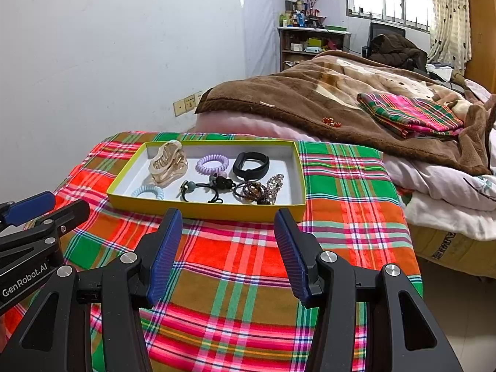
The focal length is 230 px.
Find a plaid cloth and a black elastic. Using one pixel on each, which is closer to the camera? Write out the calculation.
Plaid cloth: pixel (229, 322), depth ≈ 17.4 cm
Black elastic: pixel (251, 174), depth ≈ 33.9 cm
Depths: 17.4 < 33.9
Closer to the camera: plaid cloth
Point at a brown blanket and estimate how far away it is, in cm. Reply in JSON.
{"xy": [321, 88], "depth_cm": 71.5}
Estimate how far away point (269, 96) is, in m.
0.605
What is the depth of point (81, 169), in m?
0.409
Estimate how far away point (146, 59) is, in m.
1.054
